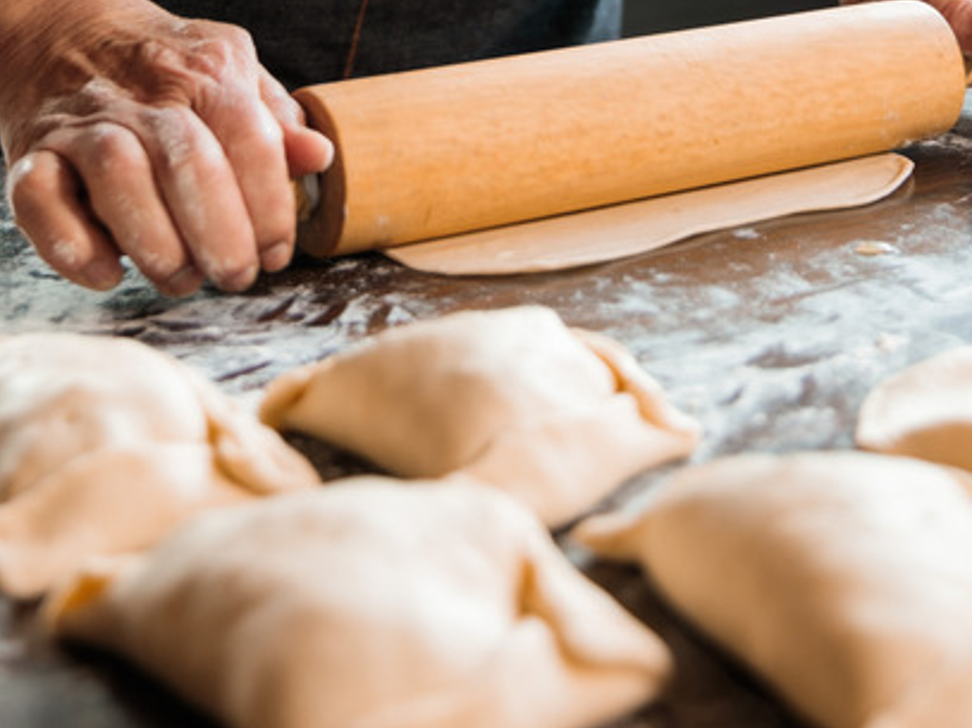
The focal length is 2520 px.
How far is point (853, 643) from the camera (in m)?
0.636
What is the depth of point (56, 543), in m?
0.701
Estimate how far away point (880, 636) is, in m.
0.636
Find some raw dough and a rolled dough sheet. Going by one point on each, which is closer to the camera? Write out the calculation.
Raw dough: pixel (373, 650), depth ≈ 62.9 cm
Rolled dough sheet: pixel (657, 220), depth ≈ 92.7 cm
Compare the depths: 62.9 < 92.7
Closer: raw dough
